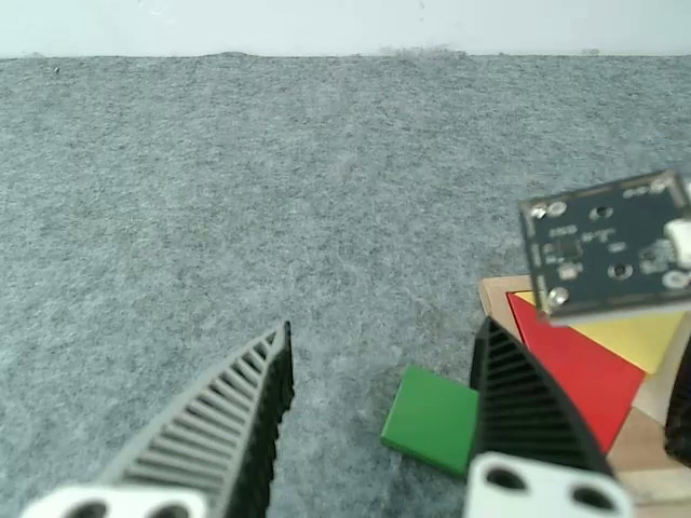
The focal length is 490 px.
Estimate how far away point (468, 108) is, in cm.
29.6
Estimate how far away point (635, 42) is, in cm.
33.2
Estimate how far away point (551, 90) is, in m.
0.299
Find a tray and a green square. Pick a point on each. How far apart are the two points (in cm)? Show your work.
Tray: pixel (500, 294), depth ≈ 22.1 cm
Green square: pixel (432, 419), depth ≈ 18.6 cm
Difference in the image plane ≈ 5.8 cm
Depth difference = 22.1 − 18.6 = 3.5 cm
Straight-line distance = √(difference in the image plane² + depth difference²) = √(5.8² + 3.5²) = 6.8 cm
